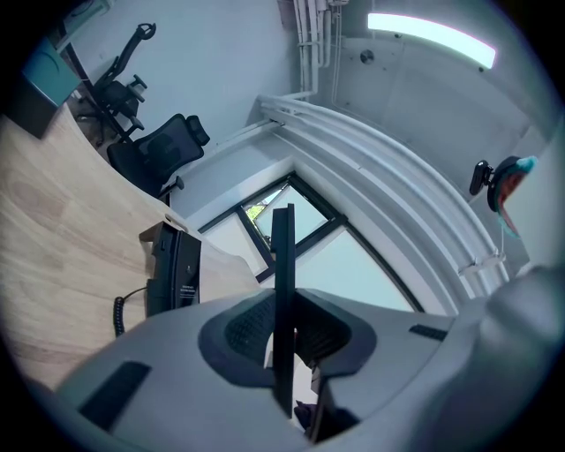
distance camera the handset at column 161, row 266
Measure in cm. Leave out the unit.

17.8

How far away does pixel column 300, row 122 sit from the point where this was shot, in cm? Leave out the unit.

125.8

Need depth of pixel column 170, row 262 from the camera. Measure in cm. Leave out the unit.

19.9

